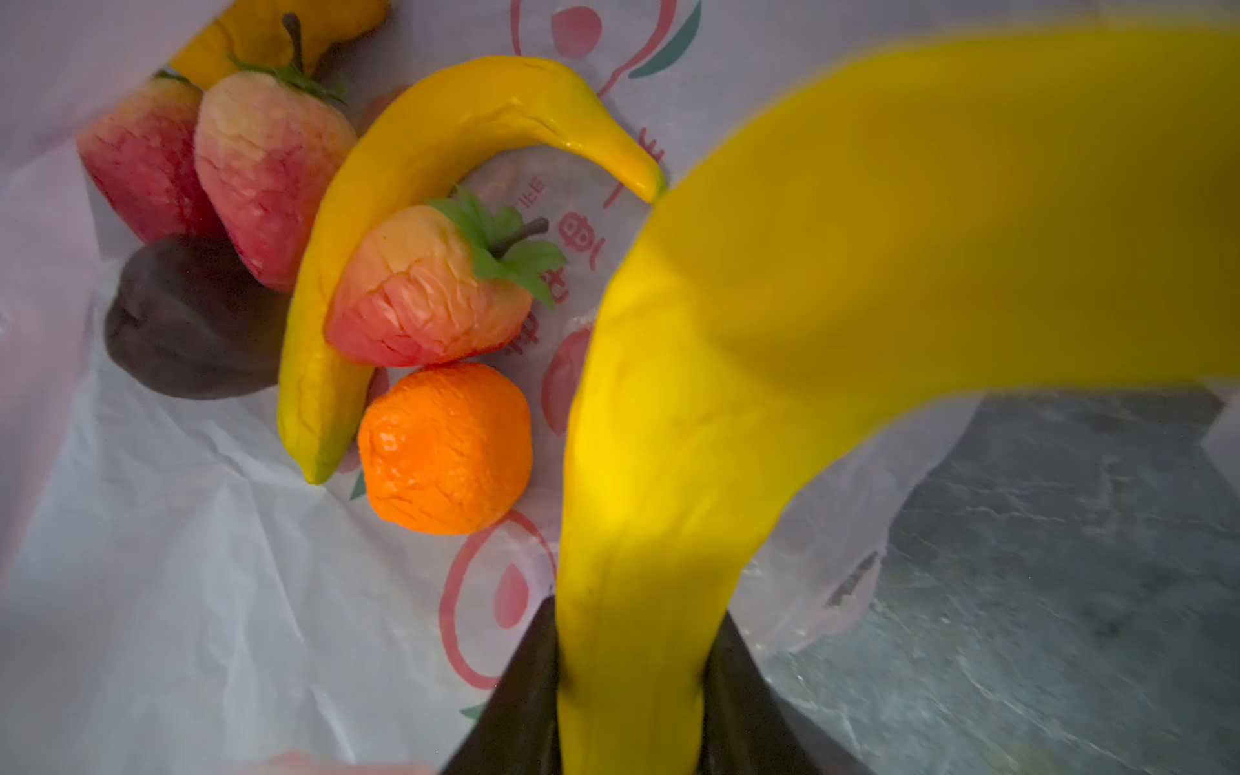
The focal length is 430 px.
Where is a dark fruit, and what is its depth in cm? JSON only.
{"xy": [187, 323], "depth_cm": 15.5}
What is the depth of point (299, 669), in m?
0.200
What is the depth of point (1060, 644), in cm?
13.4
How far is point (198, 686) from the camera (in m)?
0.211
